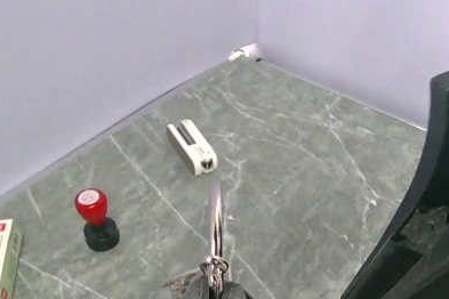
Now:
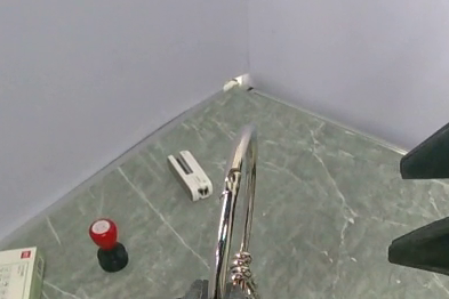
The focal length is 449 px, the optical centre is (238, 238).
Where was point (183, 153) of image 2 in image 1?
[184, 122]
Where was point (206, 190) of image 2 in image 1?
[210, 163]
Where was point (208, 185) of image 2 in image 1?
[212, 157]
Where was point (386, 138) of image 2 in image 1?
[409, 116]
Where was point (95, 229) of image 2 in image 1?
[82, 200]
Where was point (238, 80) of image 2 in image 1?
[245, 50]
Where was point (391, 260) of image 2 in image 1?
moved
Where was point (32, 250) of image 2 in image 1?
[7, 223]
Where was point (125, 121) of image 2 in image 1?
[119, 85]
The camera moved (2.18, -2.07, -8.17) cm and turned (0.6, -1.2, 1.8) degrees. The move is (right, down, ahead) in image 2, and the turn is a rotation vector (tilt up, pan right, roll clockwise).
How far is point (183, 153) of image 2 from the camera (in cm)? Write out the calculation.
In image 1: (184, 122)
Lens distortion: small
Corrected for the turn = (184, 122) rotated by (-0.6, 1.2, -1.8) degrees = (190, 129)
Parallax in y = 129 - 153 = -24 px
Pixels from centre = 129 - 238 = -109 px
Depth = (focal length × move down - pixels from centre × move ahead) / parallax = (449 × (-2.07) - (-109) × (-8.17)) / (-24) = (-929.43 - 890.53) / (-24) = -1819.96 / (-24) = 75.8 cm
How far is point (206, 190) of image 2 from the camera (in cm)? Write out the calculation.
In image 1: (210, 163)
Lens distortion: small
Corrected for the turn = (210, 163) rotated by (-0.6, 1.2, -1.8) degrees = (217, 169)
Parallax in y = 169 - 190 = -21 px
Pixels from centre = 169 - 238 = -69 px
Depth = (focal length × move down - pixels from centre × move ahead) / parallax = (449 × (-2.07) - (-69) × (-8.17)) / (-21) = (-929.43 - 563.73) / (-21) = -1493.16 / (-21) = 71.1 cm
